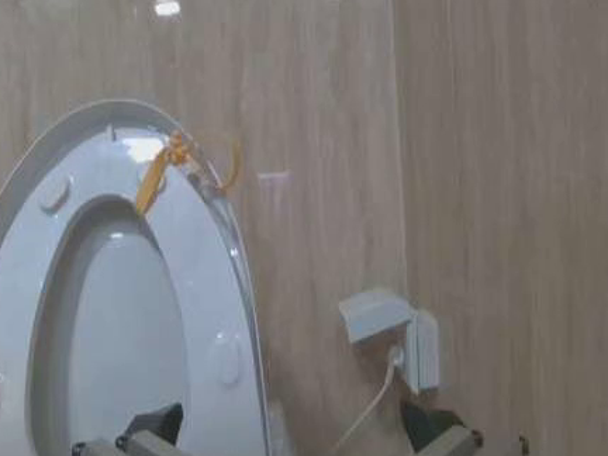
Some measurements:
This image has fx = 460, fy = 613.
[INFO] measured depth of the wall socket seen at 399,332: 781 millimeters.
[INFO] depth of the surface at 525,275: 504 millimeters.
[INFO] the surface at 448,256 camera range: 698 millimeters.
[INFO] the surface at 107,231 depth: 588 millimeters.
